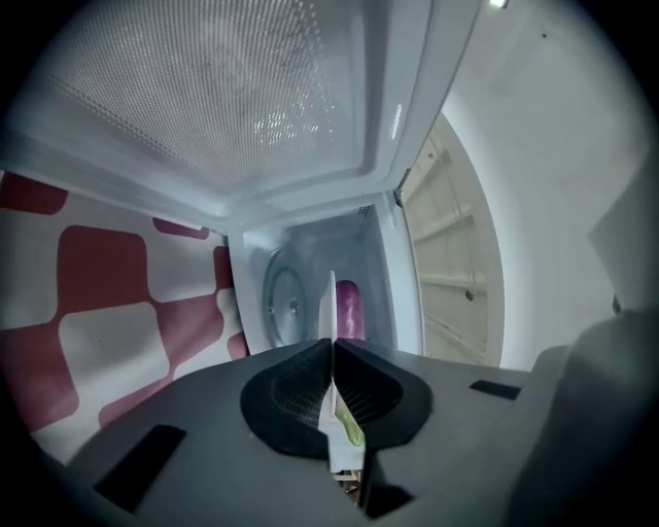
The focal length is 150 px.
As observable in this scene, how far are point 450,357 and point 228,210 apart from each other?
5.230 metres

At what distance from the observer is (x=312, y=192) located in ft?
0.499

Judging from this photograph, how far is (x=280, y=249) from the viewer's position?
0.991 ft

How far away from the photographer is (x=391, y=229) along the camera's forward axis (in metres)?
0.172

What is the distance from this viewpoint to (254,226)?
0.664ft

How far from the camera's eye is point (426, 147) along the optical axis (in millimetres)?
2657

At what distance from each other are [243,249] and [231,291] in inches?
2.68

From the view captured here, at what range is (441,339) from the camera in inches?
145.14

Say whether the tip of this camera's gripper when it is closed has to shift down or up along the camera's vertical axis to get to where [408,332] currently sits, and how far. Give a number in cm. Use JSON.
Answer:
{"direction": "down", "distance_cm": 3.3}

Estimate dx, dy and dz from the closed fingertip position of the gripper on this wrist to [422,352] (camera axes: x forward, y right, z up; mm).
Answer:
(54, 110, -61)

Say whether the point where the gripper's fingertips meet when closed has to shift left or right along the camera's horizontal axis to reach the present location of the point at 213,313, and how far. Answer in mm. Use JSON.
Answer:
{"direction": "left", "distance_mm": 155}

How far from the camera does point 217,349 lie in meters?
0.154

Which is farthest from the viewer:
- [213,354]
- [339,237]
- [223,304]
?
[339,237]

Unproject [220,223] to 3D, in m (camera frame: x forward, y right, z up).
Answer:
(0.174, -0.140, 0.050)

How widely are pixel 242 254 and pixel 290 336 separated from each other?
0.175m

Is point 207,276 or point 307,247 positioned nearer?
point 207,276

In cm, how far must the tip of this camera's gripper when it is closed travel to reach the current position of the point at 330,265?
31.4

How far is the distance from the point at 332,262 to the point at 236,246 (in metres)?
0.261

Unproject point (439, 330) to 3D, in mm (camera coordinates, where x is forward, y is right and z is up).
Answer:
(3816, 3225, -2034)

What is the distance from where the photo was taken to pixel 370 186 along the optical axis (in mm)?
145

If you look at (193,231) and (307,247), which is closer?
(193,231)

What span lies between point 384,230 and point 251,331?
222 millimetres

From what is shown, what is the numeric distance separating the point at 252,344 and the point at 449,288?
4559 mm

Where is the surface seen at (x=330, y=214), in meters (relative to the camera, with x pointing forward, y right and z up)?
(0.191, 0.000, 0.060)

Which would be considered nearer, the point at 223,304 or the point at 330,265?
the point at 223,304

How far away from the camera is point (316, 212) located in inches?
7.31

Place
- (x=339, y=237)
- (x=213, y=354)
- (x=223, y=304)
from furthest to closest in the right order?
(x=339, y=237), (x=223, y=304), (x=213, y=354)
